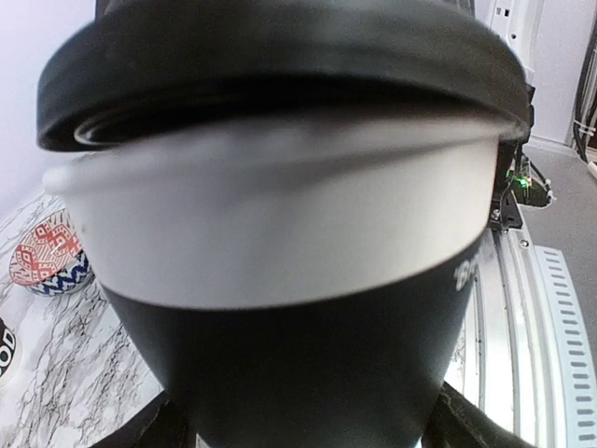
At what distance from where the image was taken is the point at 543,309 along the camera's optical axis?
0.22 meters

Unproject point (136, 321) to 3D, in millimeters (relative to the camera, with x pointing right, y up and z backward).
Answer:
(-29, -16, -48)

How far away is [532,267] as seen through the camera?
0.26m

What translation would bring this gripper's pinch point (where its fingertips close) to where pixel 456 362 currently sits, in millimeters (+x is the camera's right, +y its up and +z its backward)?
(109, -43, -104)

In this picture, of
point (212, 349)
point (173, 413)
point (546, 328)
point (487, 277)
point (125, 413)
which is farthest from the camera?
point (487, 277)

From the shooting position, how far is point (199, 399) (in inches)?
2.10

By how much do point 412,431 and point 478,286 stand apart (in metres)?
0.22

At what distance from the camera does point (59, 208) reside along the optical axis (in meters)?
0.40

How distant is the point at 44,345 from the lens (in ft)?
0.72

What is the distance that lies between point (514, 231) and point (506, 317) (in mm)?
120

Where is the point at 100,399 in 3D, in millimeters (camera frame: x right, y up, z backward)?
(-160, -132, -186)

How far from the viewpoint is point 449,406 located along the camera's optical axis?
0.07 m

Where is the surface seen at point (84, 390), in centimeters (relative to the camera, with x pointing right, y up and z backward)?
(-17.9, -13.0, -19.0)

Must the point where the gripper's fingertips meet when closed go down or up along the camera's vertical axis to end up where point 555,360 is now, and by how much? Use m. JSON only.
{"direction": "down", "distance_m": 0.051}

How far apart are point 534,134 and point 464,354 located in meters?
0.52

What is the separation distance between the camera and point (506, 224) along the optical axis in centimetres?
29.7

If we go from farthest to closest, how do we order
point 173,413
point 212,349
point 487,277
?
1. point 487,277
2. point 173,413
3. point 212,349

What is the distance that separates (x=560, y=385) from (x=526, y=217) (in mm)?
206

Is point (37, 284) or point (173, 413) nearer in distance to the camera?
point (173, 413)

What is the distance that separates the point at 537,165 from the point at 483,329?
339 millimetres

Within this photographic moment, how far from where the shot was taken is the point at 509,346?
200 millimetres

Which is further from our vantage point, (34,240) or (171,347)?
(34,240)

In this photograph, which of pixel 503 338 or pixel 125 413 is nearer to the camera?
pixel 125 413

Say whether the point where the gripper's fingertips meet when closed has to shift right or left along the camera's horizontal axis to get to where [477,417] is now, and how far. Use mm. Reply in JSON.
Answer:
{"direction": "right", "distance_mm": 42}

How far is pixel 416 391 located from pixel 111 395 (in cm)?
23.8

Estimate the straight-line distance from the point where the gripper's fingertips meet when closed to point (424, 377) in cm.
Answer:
5.1

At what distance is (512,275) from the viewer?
0.826 ft
